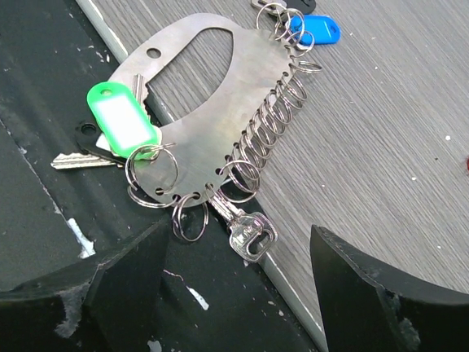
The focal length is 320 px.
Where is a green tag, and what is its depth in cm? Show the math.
Location: (124, 124)
Edges: (101, 128), (141, 107)
Span in pixels = √((141 - 101)² + (128 - 107)²) = 45 px
Real span ≈ 2.2 cm
Depth = focal length × real span / span in pixels = 320 × 2.2 / 45 = 15.6 cm
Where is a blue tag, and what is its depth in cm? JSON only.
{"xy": [320, 26], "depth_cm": 23.7}
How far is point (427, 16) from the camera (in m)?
0.30
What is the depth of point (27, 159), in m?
0.14
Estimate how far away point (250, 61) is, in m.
0.20
